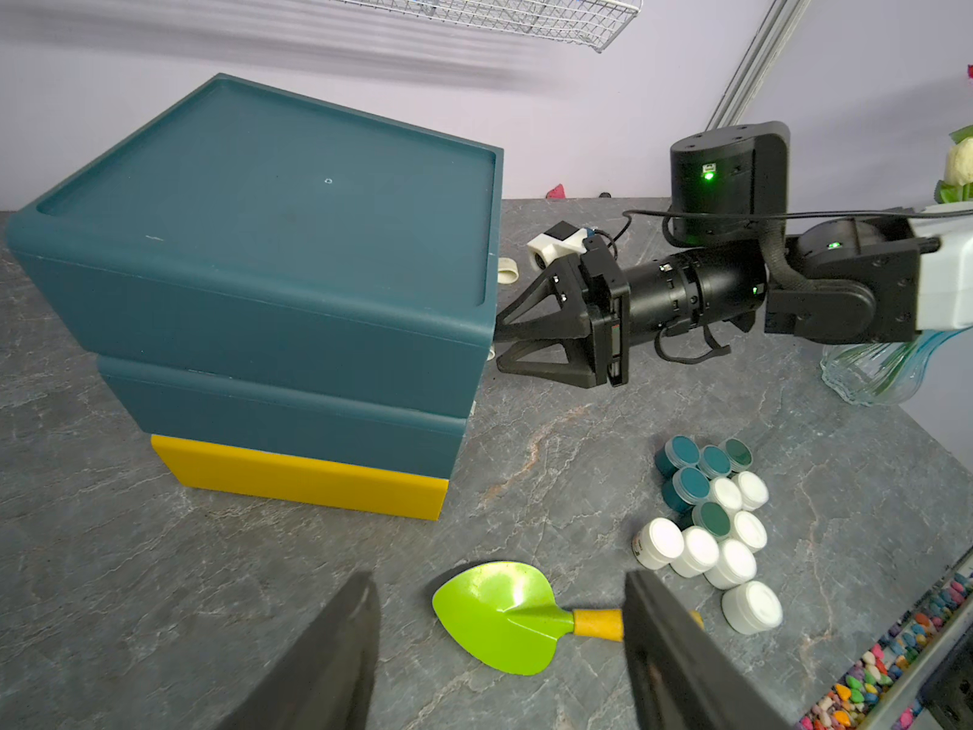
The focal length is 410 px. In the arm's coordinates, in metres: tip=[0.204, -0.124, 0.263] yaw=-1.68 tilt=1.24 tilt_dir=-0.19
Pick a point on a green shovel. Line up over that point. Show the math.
Green shovel: pixel (497, 609)
Where the gripper would land: (410, 710)
Error right in the image ≈ 0.059 m
Error up in the image ≈ 0.058 m
Image right, in the arm's axes = (cos(yaw), sin(yaw)) = (cos(-1.68), sin(-1.68)) = (-0.109, -0.994)
Image up, in the arm's axes = (-sin(yaw), cos(yaw)) = (0.994, -0.109)
Move = error right · image right + error up · image up = 0.059 · (-0.109, -0.994) + 0.058 · (0.994, -0.109) = (0.051, -0.065) m
New position = tip + move = (0.204, -0.124) + (0.051, -0.065) = (0.255, -0.189) m
Distance to move = √(0.051² + (-0.065)²) = 0.083 m
Lined up before the move (within 0.02 m)? 0.083 ≥ 0.02, so no
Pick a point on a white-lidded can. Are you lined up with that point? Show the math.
White-lidded can: pixel (695, 561)
Where the gripper would land: (410, 710)
Error right in the image ≈ 0.233 m
Error up in the image ≈ 0.098 m
Image right, in the arm's axes = (cos(yaw), sin(yaw)) = (cos(-1.68), sin(-1.68)) = (-0.109, -0.994)
Image up, in the arm's axes = (-sin(yaw), cos(yaw)) = (0.994, -0.109)
Move = error right · image right + error up · image up = 0.233 · (-0.109, -0.994) + 0.098 · (0.994, -0.109) = (0.072, -0.242) m
New position = tip + move = (0.204, -0.124) + (0.072, -0.242) = (0.276, -0.366) m
Distance to move = √(0.072² + (-0.242)²) = 0.252 m
Lined up (within 0.02 m)? 0.252 ≥ 0.02, so no
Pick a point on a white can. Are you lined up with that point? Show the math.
White can: pixel (753, 609)
Where the gripper would land: (410, 710)
Error right in the image ≈ 0.274 m
Error up in the image ≈ 0.063 m
Image right, in the arm's axes = (cos(yaw), sin(yaw)) = (cos(-1.68), sin(-1.68)) = (-0.109, -0.994)
Image up, in the arm's axes = (-sin(yaw), cos(yaw)) = (0.994, -0.109)
Move = error right · image right + error up · image up = 0.274 · (-0.109, -0.994) + 0.063 · (0.994, -0.109) = (0.033, -0.279) m
New position = tip + move = (0.204, -0.124) + (0.033, -0.279) = (0.237, -0.403) m
Distance to move = √(0.033² + (-0.279)²) = 0.281 m
Lined up (within 0.02 m)? 0.281 ≥ 0.02, so no
